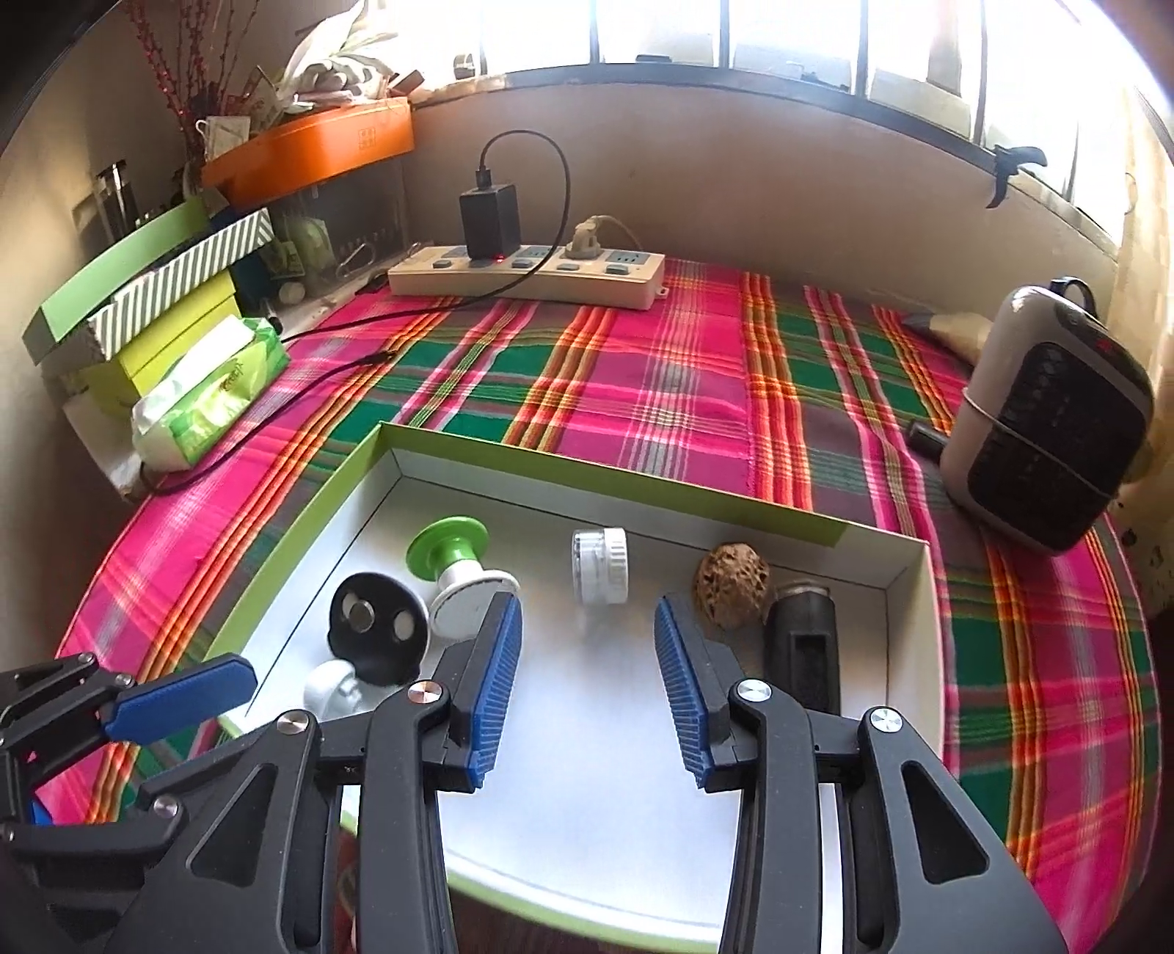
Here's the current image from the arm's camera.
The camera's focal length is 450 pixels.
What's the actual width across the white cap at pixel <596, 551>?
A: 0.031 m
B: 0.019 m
B

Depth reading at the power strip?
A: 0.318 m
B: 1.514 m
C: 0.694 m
A

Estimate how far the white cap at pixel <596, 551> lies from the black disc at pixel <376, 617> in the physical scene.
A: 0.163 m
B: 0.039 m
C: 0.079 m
C

